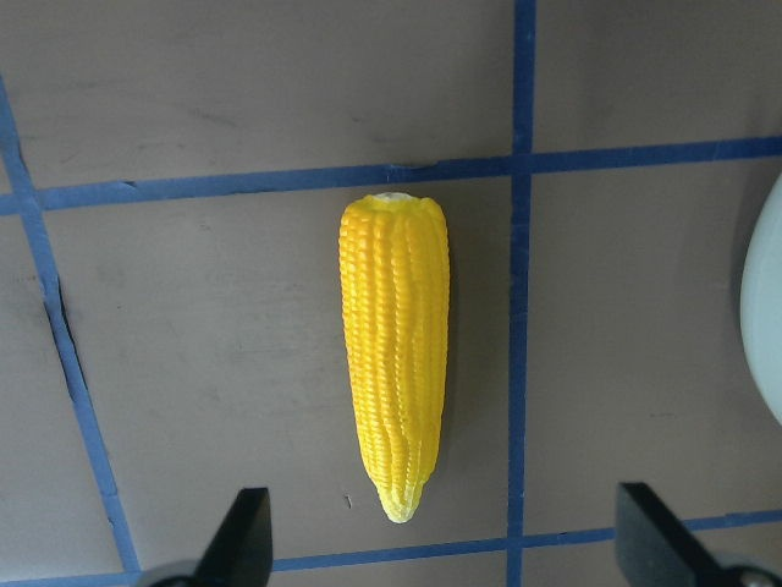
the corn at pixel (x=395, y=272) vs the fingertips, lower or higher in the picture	Higher.
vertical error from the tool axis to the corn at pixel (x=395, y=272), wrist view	Up 0.06m.
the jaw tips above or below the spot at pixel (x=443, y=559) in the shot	Above.
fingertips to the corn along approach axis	0.09m.
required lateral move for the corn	Left.
